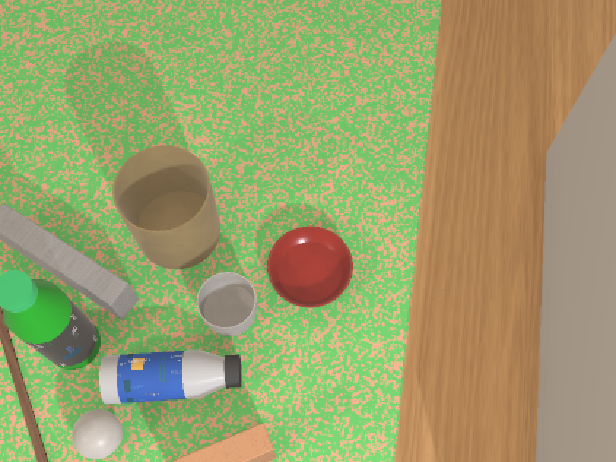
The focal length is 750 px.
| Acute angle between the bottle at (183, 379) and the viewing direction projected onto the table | 87° |
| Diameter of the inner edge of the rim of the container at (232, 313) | 53mm |
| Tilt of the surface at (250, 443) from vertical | 90° |
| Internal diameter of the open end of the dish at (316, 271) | 81mm |
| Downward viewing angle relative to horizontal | 66° |
